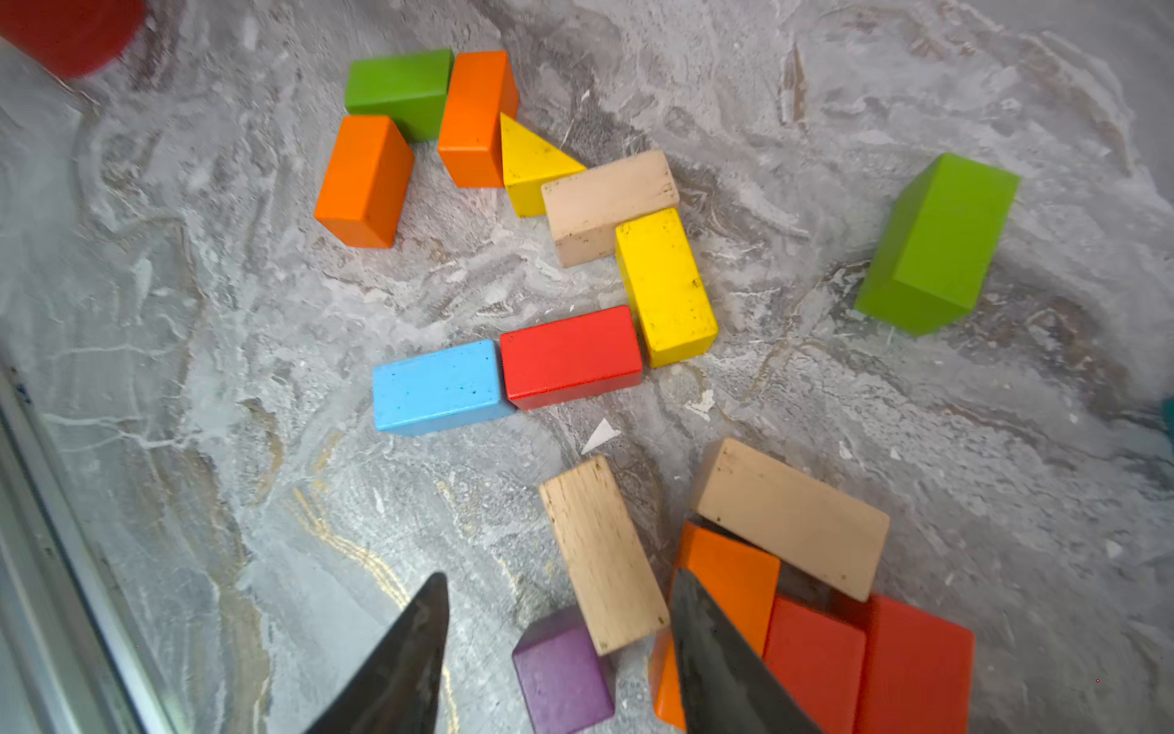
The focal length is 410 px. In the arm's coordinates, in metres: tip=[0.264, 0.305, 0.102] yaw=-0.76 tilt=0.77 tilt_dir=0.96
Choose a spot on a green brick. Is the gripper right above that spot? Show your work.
Green brick: at (935, 251)
Spot straight below the gripper: (588, 558)
Gap right in the picture: about 0.139 m
Gap up in the picture: about 0.109 m
Picture right, in the arm's axes = (cos(yaw), sin(yaw)) = (cos(-0.76), sin(-0.76)) = (0.725, -0.689)
Picture up, in the arm's axes = (-sin(yaw), cos(yaw)) = (0.689, 0.725)
Move = gap right * picture right + gap up * picture up = 0.139 * (0.725, -0.689) + 0.109 * (0.689, 0.725) = (0.176, -0.017) m
Goal = tip + move = (0.264, 0.305) + (0.176, -0.017) = (0.440, 0.288) m
Distance to move = sqrt(0.176^2 + (-0.017)^2) = 0.177 m
Lined up (within 0.02 m)? 0.177 >= 0.02, so no
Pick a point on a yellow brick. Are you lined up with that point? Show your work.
Yellow brick: at (654, 255)
Spot straight below the gripper: (588, 558)
Gap right in the picture: about 0.030 m
Gap up in the picture: about 0.115 m
Picture right, in the arm's axes = (cos(yaw), sin(yaw)) = (cos(-0.76), sin(-0.76)) = (0.725, -0.689)
Picture up, in the arm's axes = (-sin(yaw), cos(yaw)) = (0.689, 0.725)
Move = gap right * picture right + gap up * picture up = 0.030 * (0.725, -0.689) + 0.115 * (0.689, 0.725) = (0.101, 0.063) m
Goal = tip + move = (0.264, 0.305) + (0.101, 0.063) = (0.365, 0.368) m
Distance to move = sqrt(0.101^2 + 0.063^2) = 0.119 m
Lined up (within 0.02 m)? 0.119 >= 0.02, so no
